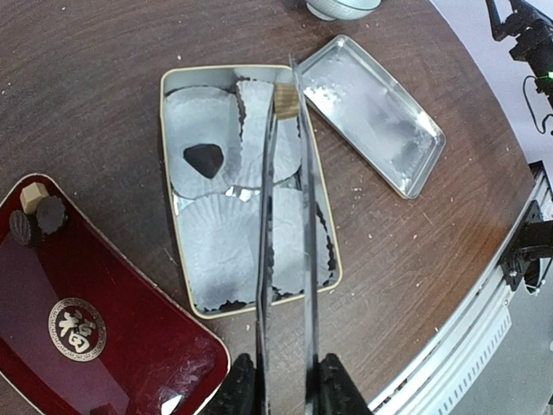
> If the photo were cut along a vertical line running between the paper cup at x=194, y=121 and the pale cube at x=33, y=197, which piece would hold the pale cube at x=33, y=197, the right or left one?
Left.
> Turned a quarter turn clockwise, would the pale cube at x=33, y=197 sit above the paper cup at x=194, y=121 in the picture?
Yes.
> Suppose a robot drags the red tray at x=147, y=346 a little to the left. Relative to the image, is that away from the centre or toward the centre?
Away from the centre.
